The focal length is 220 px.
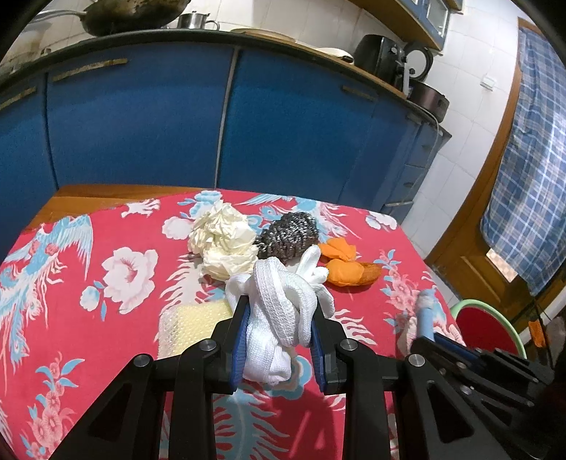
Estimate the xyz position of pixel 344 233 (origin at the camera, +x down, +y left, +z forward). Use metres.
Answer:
(0.005, -0.078, 0.276)

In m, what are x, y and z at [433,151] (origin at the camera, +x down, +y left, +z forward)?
(-0.462, -0.853, 1.010)

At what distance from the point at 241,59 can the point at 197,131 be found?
6.97 inches

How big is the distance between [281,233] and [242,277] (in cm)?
8.4

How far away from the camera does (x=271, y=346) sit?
97 millimetres

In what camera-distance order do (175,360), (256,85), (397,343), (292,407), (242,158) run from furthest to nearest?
(242,158) → (256,85) → (397,343) → (292,407) → (175,360)

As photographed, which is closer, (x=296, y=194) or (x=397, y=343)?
(x=397, y=343)

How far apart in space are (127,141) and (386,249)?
481mm

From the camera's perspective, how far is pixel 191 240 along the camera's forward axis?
17.8 centimetres

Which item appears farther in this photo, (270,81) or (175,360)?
(270,81)

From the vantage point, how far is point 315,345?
7.9 centimetres

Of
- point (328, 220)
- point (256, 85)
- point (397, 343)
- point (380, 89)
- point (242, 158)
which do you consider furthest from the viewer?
point (380, 89)

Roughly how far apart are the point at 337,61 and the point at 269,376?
60.1 centimetres

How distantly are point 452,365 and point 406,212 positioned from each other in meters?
1.40

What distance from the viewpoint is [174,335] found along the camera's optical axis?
0.378ft

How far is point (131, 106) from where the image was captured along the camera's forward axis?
0.29m

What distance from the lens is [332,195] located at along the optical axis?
78.5 cm

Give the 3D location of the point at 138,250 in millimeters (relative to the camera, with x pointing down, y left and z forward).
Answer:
(18, 140, 184)

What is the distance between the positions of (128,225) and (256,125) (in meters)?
0.37

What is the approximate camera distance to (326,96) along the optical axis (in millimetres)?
500

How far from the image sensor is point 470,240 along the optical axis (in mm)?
974

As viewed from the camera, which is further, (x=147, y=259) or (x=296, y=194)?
(x=296, y=194)

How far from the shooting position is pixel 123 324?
12.6 cm
